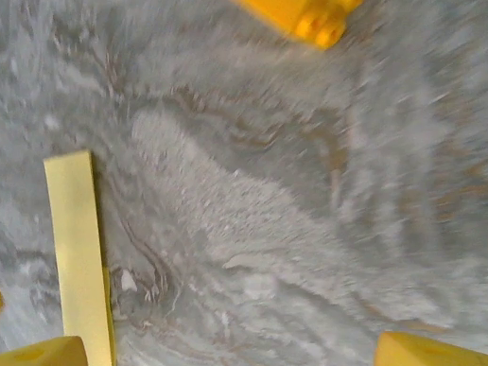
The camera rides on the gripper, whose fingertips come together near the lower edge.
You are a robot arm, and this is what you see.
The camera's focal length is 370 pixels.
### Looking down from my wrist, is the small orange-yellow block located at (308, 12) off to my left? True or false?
false

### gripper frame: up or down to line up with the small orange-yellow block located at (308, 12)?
up

